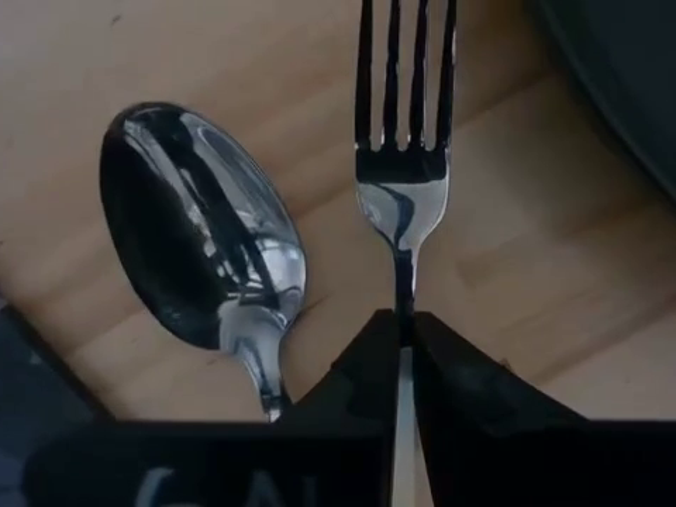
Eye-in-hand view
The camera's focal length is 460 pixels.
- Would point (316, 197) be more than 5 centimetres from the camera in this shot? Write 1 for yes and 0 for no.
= 1
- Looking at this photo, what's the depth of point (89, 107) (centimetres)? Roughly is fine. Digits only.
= 11
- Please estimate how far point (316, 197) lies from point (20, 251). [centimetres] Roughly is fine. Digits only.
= 7
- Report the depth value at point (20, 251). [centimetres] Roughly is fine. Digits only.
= 12
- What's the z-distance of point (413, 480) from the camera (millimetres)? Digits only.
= 116
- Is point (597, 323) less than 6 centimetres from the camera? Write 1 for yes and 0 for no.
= 0
